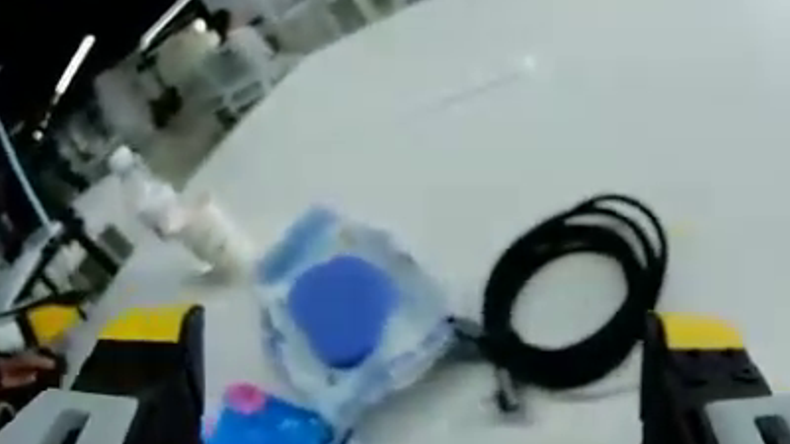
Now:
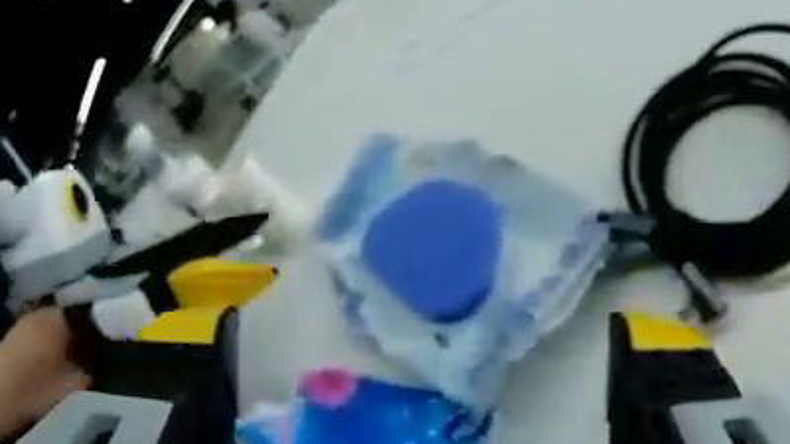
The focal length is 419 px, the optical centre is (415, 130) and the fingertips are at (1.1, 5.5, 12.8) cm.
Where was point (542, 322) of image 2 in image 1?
[395, 382]
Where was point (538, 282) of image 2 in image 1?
[401, 353]
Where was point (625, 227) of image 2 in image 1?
[463, 331]
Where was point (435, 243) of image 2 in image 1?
[341, 307]
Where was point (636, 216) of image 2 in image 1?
[477, 324]
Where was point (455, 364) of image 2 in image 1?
[334, 398]
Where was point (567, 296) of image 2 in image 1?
[414, 369]
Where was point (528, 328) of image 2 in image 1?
[385, 384]
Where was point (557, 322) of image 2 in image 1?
[405, 384]
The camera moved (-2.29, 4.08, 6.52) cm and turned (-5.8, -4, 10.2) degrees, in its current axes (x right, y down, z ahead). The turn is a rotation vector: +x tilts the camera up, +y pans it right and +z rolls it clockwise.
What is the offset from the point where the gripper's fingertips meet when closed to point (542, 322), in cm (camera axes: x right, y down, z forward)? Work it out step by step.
In image 1: (395, 382)
Lens distortion: too large to triangulate
Estimated depth ≈ 13.9 cm
Right of the camera ≈ 4.7 cm
Down from the camera ≈ 7.2 cm
From the fingertips = (right, down, depth) − fingertips = (4.7, 7.2, 13.9) − (1.1, 5.5, 12.8) = (3.6, 1.7, 1.1) cm
Would closing now pinch that exact spot? maybe
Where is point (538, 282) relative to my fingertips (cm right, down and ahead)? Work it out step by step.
In image 1: (401, 353)
Lens distortion: large, but it has little effect on this depth
With the camera's turn undone = (401, 353) rotated by (5.8, 4, -10.2) degrees = (464, 298)
Parallax in x = 464 − 538 = -74 px
Pixels from centre = 464 − 415 = 49 px
Depth = (focal length × move right − pixels from centre × move ahead) ÷ parallax = (419 × (-2.29) − 49 × 6.52) ÷ (-74) = (-959.51 − 319.48) ÷ (-74) = -1278.99 ÷ (-74) = 17.3 cm
Right of the camera ≈ 5.5 cm
Down from the camera ≈ 6.8 cm
From the fingertips = (right, down, depth) − fingertips = (5.5, 6.8, 17.3) − (1.1, 5.5, 12.8) = (4.4, 1.3, 4.5) cm
Would closing now pinch that exact spot? no
